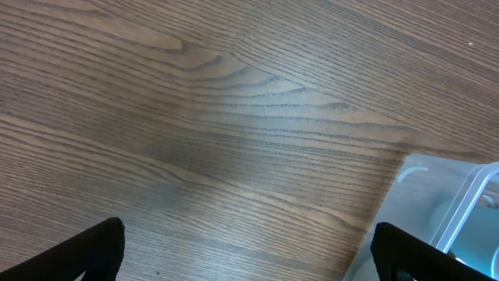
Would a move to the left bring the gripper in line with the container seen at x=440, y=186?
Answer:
Nope.
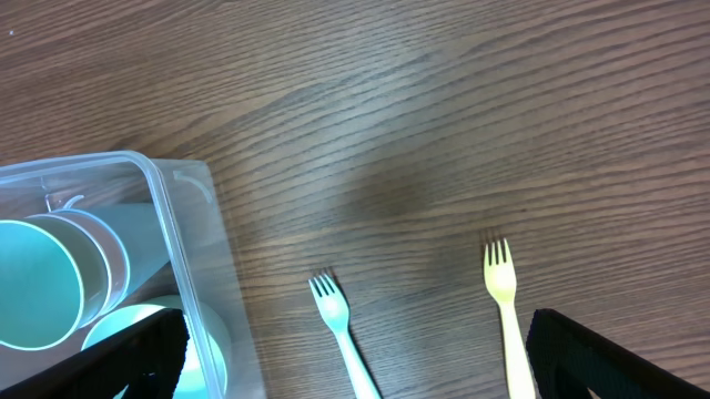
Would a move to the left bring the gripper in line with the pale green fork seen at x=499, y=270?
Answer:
Nope.
